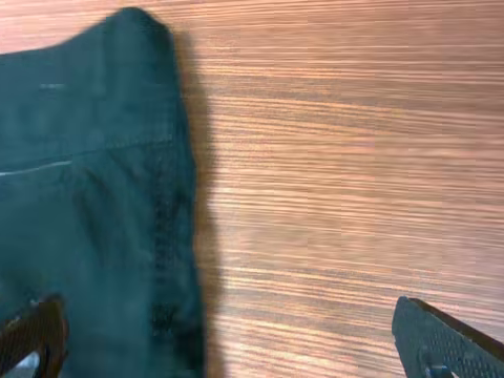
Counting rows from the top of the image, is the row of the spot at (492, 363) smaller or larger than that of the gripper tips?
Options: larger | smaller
larger
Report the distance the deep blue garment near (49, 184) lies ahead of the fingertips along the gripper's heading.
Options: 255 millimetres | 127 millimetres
127 millimetres
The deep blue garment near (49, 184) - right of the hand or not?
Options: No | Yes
No
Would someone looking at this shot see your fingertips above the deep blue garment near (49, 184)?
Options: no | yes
no
